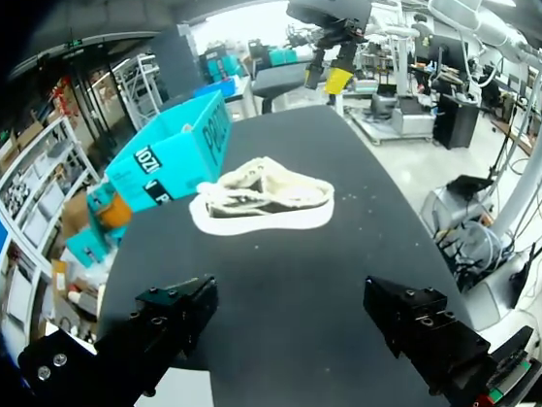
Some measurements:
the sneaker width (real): 12 cm
